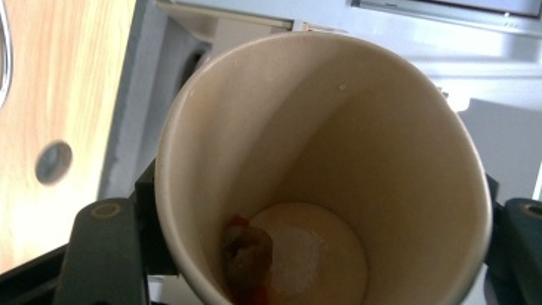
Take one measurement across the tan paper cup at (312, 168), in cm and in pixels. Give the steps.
True size: about 7.5 cm
Edge pixels: (156, 168), (483, 168)
Size in pixels = 483 - 156 = 327 px
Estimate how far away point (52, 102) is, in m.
0.333
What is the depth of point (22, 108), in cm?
30.1
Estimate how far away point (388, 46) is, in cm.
149.1
